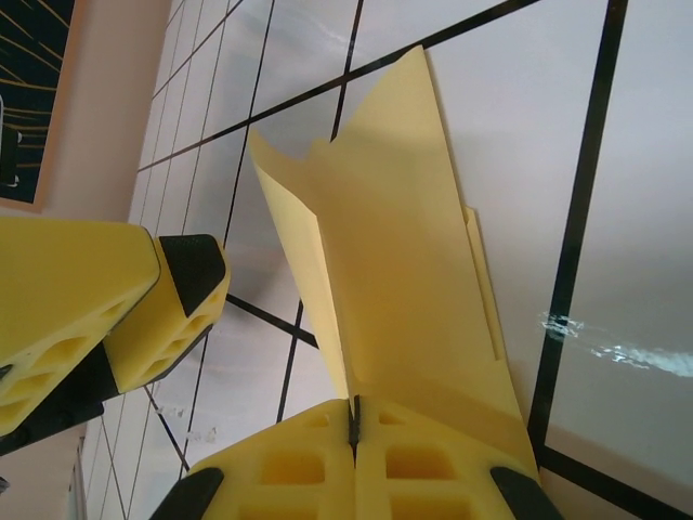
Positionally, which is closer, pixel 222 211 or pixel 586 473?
pixel 586 473

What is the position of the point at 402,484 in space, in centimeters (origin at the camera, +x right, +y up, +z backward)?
(0.8, -3.0, -5.9)

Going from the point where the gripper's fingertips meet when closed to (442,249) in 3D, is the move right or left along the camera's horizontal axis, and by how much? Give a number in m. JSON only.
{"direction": "right", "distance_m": 0.022}

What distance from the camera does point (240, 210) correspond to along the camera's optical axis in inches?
9.27

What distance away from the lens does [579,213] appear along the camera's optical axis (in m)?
0.084

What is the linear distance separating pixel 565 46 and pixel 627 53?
14 millimetres

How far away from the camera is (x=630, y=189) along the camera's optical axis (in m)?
0.077

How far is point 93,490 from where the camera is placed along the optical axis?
473mm

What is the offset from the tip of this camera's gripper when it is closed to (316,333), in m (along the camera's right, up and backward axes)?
(-0.012, 0.012, -0.048)

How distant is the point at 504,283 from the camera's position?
0.095 m

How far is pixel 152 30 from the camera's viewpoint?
60.3cm

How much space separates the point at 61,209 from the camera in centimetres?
57.2

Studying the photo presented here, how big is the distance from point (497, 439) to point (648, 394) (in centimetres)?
3.0

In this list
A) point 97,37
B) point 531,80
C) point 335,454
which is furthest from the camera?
point 97,37

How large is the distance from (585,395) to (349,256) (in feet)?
0.252

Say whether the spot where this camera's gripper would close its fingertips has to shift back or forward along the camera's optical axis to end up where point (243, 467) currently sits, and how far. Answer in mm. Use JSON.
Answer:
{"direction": "back", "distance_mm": 30}

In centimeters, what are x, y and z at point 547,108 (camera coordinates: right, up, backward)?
(4.4, 3.4, -9.3)

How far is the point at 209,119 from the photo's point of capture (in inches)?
12.57

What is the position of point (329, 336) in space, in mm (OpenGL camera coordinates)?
(-5, -22, -131)

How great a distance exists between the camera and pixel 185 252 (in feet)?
0.459

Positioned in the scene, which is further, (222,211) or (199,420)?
(222,211)

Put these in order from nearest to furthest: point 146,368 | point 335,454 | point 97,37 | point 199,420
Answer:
point 335,454 → point 146,368 → point 199,420 → point 97,37

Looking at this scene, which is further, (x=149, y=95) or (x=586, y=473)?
(x=149, y=95)

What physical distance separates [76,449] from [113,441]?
0.848ft

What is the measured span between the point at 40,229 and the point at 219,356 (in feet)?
0.477

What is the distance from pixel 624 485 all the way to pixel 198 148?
333mm

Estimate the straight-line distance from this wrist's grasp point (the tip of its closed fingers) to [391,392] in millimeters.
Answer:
21
